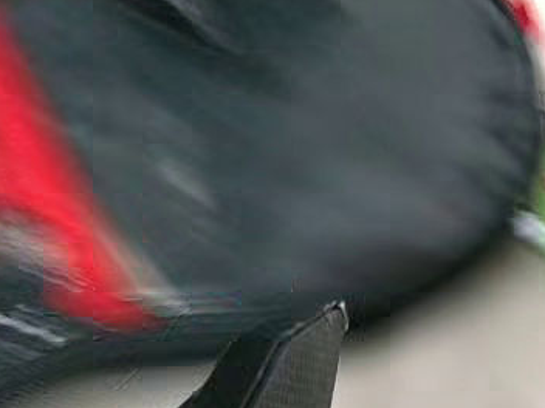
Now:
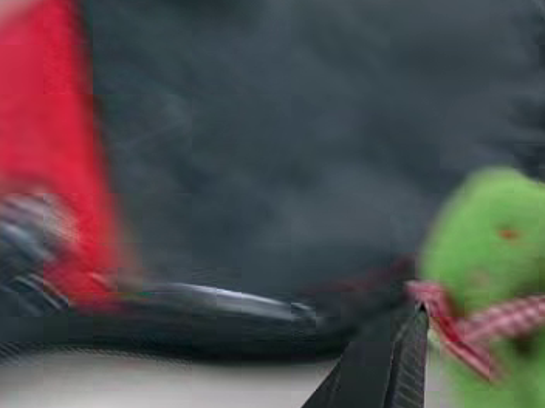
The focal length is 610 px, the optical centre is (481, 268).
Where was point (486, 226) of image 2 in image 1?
moved
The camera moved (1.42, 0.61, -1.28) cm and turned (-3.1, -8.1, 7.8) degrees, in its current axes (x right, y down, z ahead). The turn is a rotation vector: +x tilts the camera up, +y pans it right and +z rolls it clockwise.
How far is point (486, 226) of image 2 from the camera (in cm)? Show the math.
Match in image 1: it moved, so can't triangulate
Estimated depth ≈ 16.0 cm
